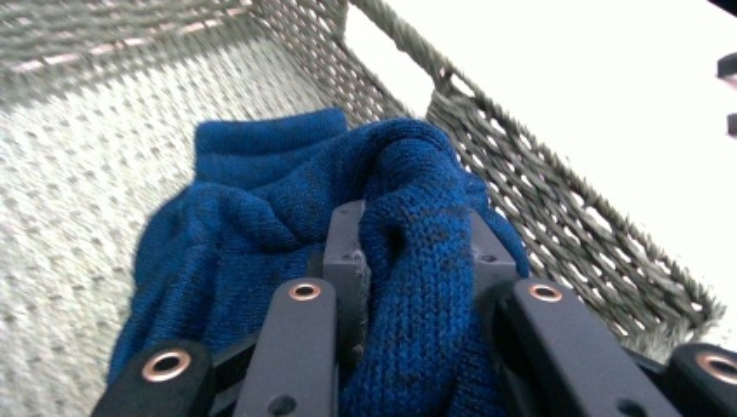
closer one? the point at x=617, y=195 / the blue knitted garment located at x=287, y=226
blue knitted garment located at x=287, y=226
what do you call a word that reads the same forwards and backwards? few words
A palindrome
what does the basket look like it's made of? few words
Woven wicker-like strands
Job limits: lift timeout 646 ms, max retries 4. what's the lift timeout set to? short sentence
The lift timeout is 646 ms.
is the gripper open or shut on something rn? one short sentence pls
It's closed on some bunched-up fabric.
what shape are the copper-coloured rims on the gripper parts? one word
Round
